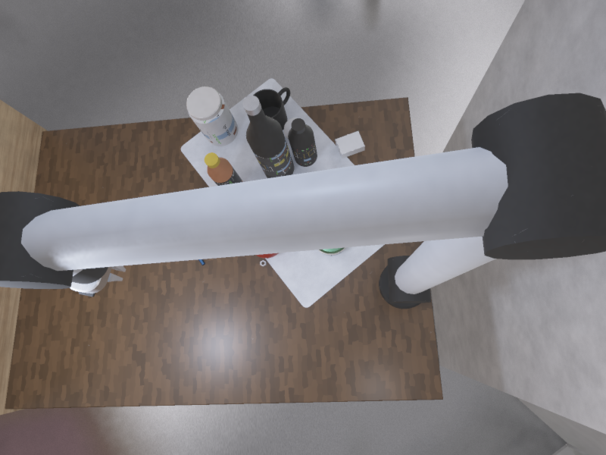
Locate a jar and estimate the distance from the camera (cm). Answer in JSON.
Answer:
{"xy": [212, 116], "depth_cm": 89.6}

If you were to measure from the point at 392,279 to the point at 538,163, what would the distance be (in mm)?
570

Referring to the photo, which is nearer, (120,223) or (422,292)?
(120,223)

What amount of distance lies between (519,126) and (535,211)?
5.5cm

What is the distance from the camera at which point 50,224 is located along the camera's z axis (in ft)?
1.222

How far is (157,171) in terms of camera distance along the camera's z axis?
1.031 m

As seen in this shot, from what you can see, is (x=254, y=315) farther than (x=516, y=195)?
Yes

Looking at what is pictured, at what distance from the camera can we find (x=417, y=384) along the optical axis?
84.3 centimetres

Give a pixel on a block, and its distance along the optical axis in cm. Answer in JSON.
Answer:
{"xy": [350, 144], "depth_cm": 96.3}

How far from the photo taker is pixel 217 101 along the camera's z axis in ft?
2.935

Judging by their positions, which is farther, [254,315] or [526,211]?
[254,315]

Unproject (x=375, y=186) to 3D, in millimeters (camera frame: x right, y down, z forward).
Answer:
(50, -28, 274)

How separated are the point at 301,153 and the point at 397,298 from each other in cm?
38.7

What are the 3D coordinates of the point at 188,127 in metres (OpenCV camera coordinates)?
(-0.303, -0.265, 1.053)

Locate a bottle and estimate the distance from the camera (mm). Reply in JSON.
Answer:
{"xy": [267, 141], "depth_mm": 790}

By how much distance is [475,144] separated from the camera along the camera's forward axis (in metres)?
0.278

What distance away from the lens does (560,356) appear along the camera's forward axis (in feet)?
2.245

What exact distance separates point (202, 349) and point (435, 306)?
1055 mm

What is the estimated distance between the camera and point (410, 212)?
266mm

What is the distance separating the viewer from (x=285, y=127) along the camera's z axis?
3.177 feet
